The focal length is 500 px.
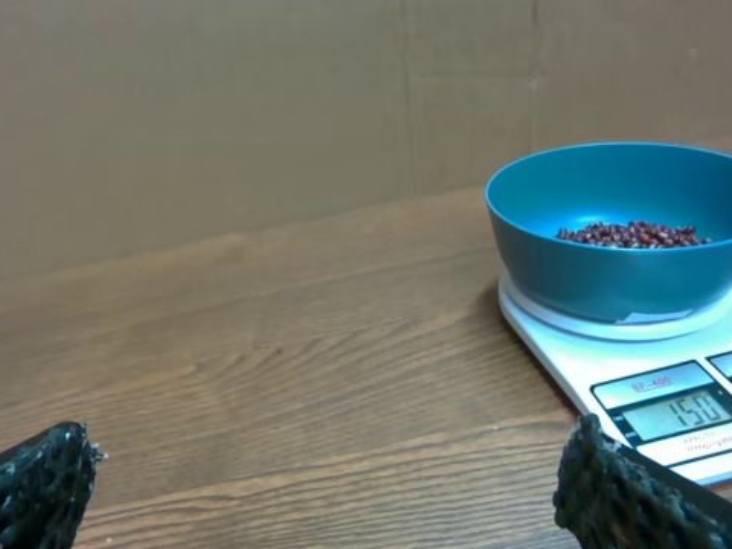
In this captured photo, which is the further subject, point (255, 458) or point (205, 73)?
point (205, 73)

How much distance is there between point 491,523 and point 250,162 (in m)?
0.457

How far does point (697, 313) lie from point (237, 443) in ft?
0.969

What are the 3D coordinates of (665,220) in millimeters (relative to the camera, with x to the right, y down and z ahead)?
(223, -40, 383)

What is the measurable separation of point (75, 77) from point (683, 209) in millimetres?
572

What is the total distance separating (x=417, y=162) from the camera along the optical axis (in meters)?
0.609

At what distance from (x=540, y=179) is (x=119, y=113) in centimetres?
43.5

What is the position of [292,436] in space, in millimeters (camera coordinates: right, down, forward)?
(-48, 104, 315)

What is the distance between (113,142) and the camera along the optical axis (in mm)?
535

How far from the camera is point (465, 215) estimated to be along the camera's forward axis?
558 mm

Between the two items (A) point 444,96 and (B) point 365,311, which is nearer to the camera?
(B) point 365,311

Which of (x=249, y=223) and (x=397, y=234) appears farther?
(x=249, y=223)

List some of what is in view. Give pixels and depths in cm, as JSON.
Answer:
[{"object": "bowl", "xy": [639, 275], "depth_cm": 27.3}, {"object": "scale", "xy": [697, 404], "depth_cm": 27.8}]

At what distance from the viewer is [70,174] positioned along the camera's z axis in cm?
54.3

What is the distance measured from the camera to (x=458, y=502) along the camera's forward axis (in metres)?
0.264

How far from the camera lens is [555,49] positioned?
1.874 feet

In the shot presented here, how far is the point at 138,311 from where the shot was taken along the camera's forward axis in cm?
47.6

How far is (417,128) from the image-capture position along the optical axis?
23.12 inches
